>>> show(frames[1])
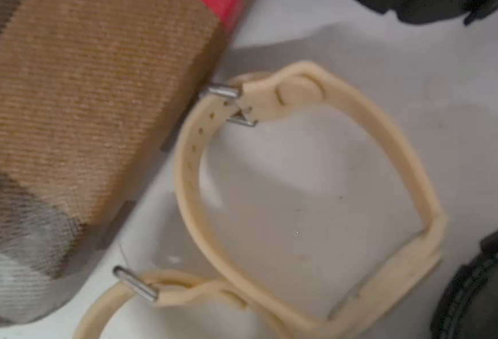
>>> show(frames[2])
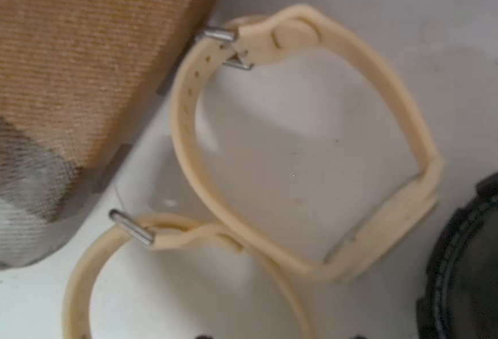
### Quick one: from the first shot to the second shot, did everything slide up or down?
up

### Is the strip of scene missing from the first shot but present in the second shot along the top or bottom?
bottom

